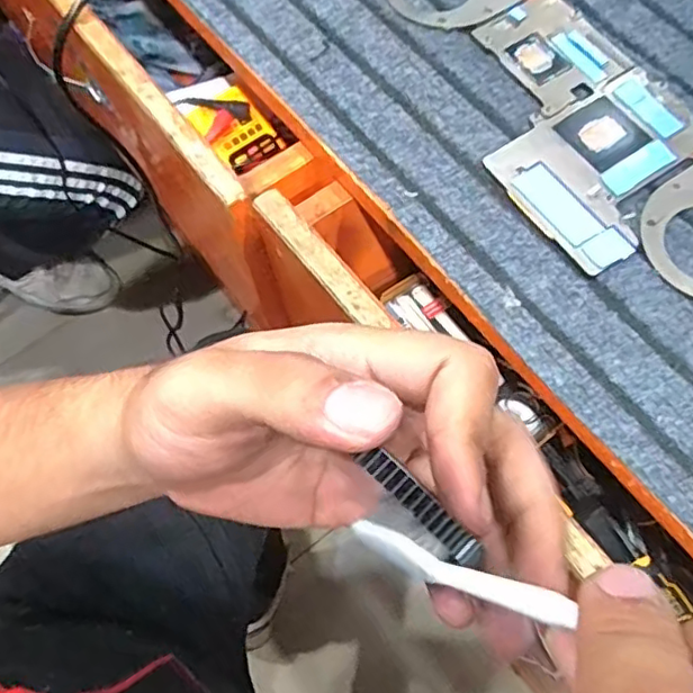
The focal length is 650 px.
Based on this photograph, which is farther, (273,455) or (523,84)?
(523,84)

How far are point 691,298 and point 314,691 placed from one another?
2.756 ft

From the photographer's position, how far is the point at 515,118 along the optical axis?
0.397 meters

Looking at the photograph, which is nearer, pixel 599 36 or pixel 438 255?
pixel 438 255

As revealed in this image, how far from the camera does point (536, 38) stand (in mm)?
414

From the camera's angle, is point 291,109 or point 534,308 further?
point 291,109

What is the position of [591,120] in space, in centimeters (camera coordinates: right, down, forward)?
(14.6, -13.3, 38.9)

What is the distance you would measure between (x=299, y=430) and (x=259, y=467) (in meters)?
0.076

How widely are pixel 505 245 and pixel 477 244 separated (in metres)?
0.016

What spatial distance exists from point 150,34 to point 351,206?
0.405 metres

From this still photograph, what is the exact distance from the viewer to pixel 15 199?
2.481 ft

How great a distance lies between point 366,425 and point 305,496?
3.48 inches

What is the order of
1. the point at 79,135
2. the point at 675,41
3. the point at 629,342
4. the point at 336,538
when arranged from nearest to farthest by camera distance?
the point at 629,342, the point at 675,41, the point at 79,135, the point at 336,538

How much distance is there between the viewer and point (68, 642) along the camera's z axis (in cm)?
33.3

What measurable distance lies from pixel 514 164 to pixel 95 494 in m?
0.283

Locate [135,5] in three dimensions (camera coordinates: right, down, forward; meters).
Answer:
(-0.222, -0.360, 0.727)

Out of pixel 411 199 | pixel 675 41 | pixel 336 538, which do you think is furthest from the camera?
pixel 336 538

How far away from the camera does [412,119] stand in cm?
40.4

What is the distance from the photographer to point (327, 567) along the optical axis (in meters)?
1.024

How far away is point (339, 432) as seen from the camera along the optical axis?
0.490ft

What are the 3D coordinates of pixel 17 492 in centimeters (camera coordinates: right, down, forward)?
(-12.7, 5.7, 25.7)

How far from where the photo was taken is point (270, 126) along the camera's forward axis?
544mm

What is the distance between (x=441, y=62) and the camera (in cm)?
42.1
